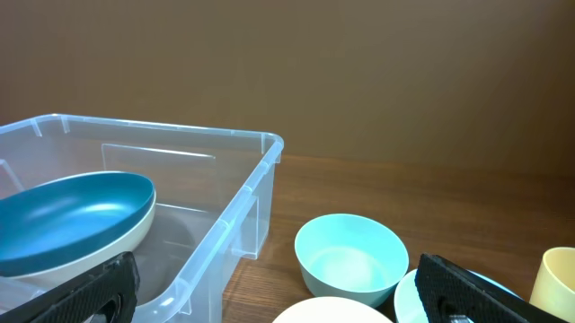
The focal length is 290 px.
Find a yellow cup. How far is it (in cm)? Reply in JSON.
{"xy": [553, 288], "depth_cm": 23.4}
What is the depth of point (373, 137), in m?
0.602
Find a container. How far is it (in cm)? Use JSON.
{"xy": [208, 165], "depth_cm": 40.6}
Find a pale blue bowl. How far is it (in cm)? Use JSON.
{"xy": [350, 250], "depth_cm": 36.3}
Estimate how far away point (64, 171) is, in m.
0.460
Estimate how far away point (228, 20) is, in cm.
54.4
